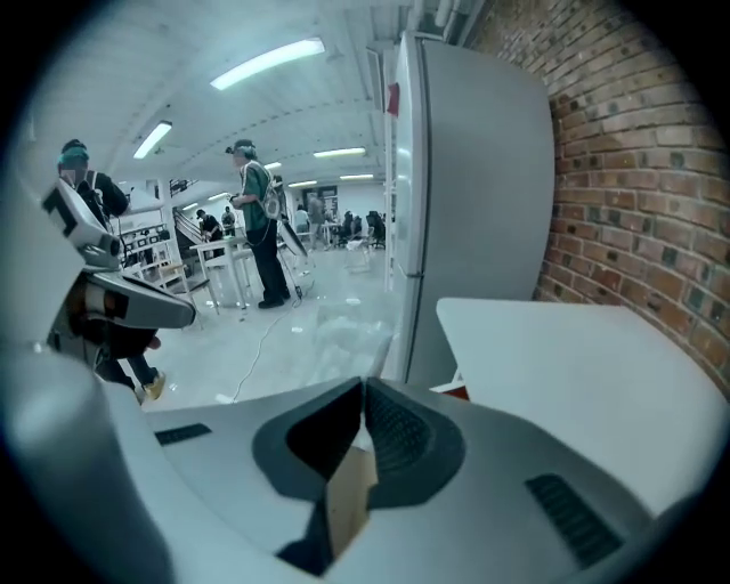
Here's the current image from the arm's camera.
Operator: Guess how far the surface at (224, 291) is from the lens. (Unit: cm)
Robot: 213.5 cm
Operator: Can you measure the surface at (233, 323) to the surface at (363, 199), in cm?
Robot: 374.3 cm
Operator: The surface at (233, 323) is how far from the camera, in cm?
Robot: 147.3 cm
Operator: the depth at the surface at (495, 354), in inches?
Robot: 5.7 in
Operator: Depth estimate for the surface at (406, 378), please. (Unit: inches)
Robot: 29.3 in
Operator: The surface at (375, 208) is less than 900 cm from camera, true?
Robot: yep
